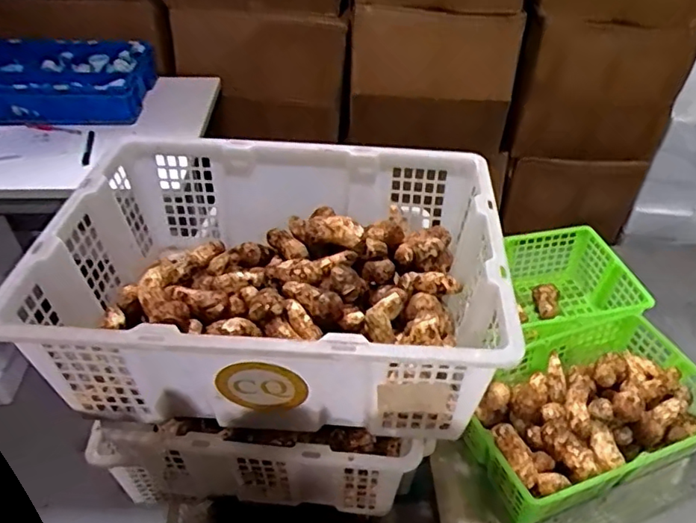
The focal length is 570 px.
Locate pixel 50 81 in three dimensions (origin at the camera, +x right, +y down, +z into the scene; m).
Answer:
(-0.720, -0.436, 1.424)

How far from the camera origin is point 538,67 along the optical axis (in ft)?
5.997

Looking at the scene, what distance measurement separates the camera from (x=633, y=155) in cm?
191.5

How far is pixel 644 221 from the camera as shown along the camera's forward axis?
2099mm

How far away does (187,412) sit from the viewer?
0.602m

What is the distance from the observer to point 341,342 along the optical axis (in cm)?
48.7

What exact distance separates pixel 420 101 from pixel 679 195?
1.016 meters

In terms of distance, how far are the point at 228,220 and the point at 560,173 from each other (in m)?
1.494

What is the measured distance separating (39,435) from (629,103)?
6.659 ft

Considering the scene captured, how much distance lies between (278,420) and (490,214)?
0.322 m

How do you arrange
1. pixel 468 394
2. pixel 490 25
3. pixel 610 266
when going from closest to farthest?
1. pixel 468 394
2. pixel 610 266
3. pixel 490 25

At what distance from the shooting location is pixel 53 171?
4.163 ft

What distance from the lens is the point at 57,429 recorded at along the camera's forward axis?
5.274 ft

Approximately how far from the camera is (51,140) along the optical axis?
1343 millimetres

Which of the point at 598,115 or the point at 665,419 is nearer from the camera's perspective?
the point at 665,419

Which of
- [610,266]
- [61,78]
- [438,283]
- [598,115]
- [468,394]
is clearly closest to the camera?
[468,394]

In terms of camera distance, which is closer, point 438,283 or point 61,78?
point 438,283

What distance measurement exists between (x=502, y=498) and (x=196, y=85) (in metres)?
1.437

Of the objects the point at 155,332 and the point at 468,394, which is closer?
the point at 155,332

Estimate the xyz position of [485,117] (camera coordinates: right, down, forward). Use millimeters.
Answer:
(446, -465, 1845)

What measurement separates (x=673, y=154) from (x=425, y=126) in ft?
2.794

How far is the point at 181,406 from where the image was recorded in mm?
594

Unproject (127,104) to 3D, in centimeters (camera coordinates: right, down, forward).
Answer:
(-54.7, -38.9, 145.1)
